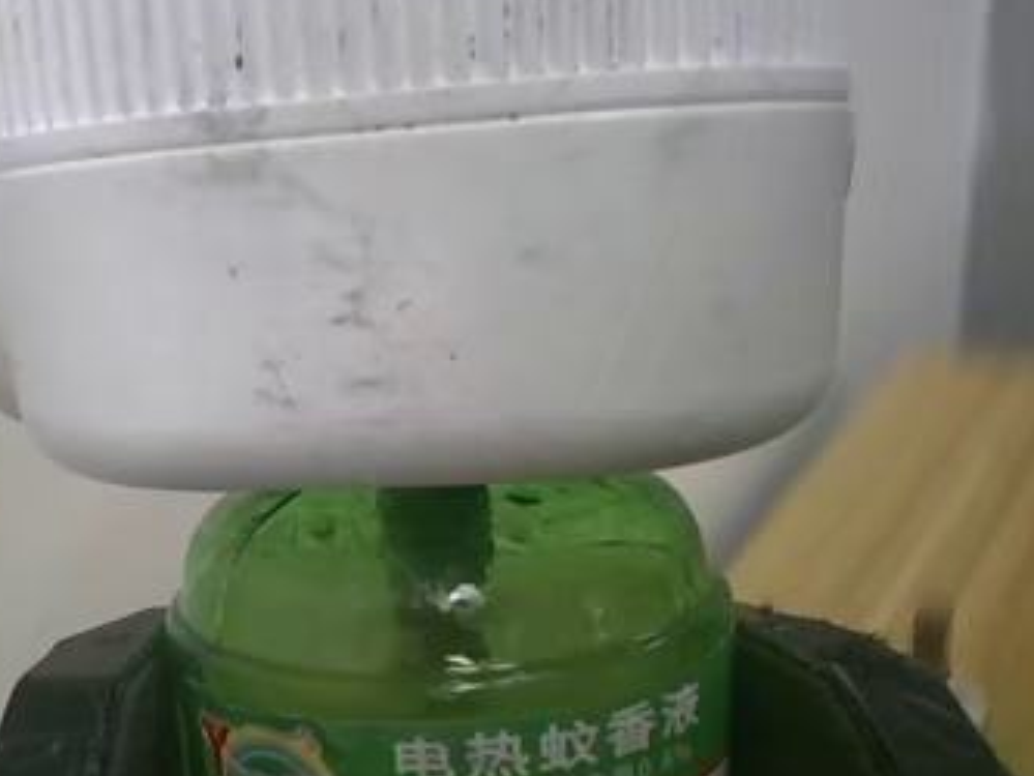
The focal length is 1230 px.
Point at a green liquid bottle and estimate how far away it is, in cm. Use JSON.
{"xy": [458, 690], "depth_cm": 7.5}
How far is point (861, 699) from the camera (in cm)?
7.5
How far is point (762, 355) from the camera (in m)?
0.065
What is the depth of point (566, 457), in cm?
6.3
